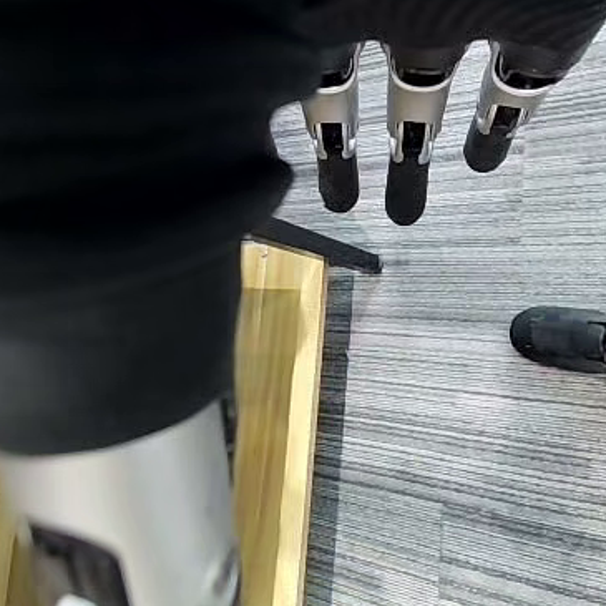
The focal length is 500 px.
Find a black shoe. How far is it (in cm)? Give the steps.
Position in the image: (573, 339)
Opposite edges: (560, 367), (568, 308)
Size in the image = √((568 − 560)² + (367 − 308)²) = 60 px
Physical size ≈ 6.2 cm
Distance from the camera = focal length × physical size / size in the image = 500 × 6.2 / 60 = 51.7 cm
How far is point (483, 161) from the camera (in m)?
0.163
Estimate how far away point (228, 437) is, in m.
0.072
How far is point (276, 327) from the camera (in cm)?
58.1
